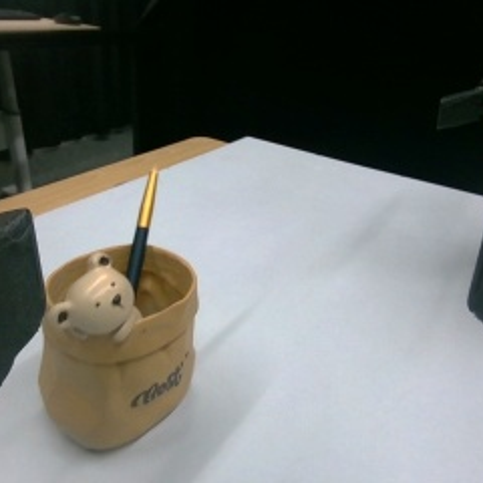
the pot near x=119, y=363 grasp width (cm) = 8
the pot near x=119, y=363 range from camera (cm) = 20
the pot near x=119, y=363 long side (cm) = 11
the small bear near x=95, y=306 depth from viewpoint (cm) = 17
